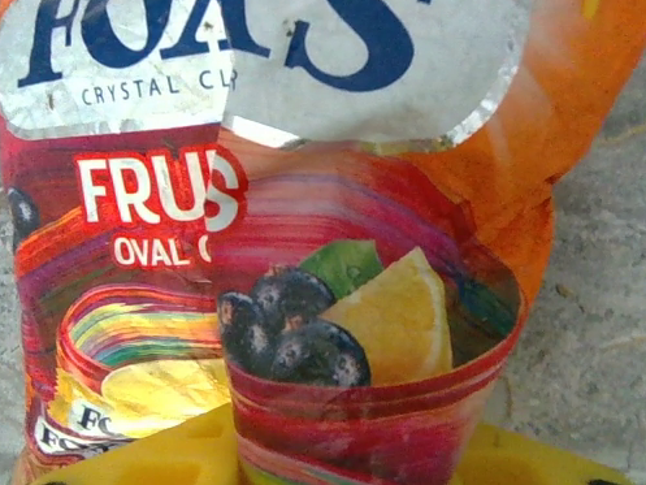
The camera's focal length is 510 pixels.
The estimated depth of the spot at pixel column 167, row 455 from the camera is 7.2 centimetres.
The spot at pixel column 272, row 451 lies at roughly 6.1 centimetres from the camera.
Of the spot at pixel column 554, row 382 and the spot at pixel column 193, row 22, the one with the larger depth is the spot at pixel column 554, row 382.
The spot at pixel column 297, row 356 lies at roughly 5.7 centimetres from the camera.
The spot at pixel column 26, row 272 has a depth from the camera of 9.6 centimetres.
The camera's distance to the spot at pixel column 359, row 349 comes out to 5.6 centimetres.
